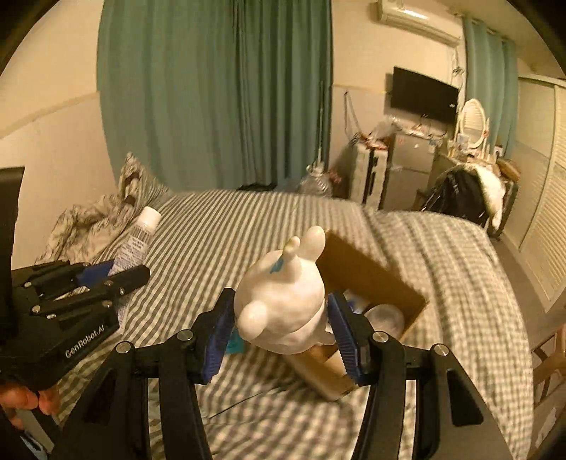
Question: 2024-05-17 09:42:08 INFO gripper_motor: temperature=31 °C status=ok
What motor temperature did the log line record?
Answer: 31 °C

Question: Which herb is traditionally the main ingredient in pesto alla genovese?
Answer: Basil

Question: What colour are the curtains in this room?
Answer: The curtains are a muted green.

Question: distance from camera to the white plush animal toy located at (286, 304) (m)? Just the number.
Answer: 0.092

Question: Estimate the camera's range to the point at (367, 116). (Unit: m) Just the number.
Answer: 1.722

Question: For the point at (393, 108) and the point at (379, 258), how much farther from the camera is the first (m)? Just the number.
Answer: 1.129

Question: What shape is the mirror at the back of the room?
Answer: The mirror is oval.

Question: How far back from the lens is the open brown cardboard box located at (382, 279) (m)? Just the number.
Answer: 0.325

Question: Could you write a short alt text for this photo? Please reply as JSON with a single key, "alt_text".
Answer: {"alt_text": "A robot gripper holds a white plush toy above a bed with an open cardboard box on it."}

